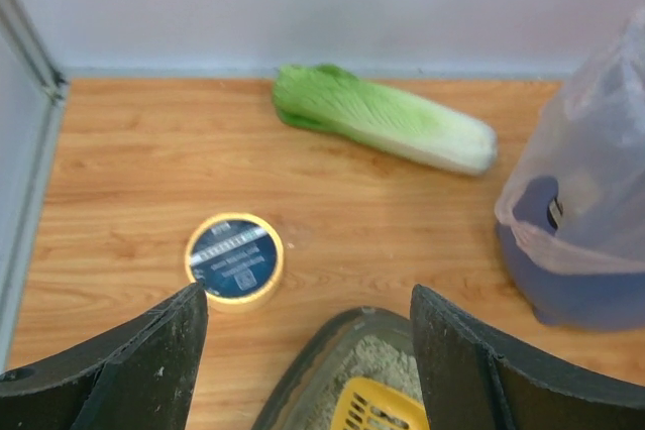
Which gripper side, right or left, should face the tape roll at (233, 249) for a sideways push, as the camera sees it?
left
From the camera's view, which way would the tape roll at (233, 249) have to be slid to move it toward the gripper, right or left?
right
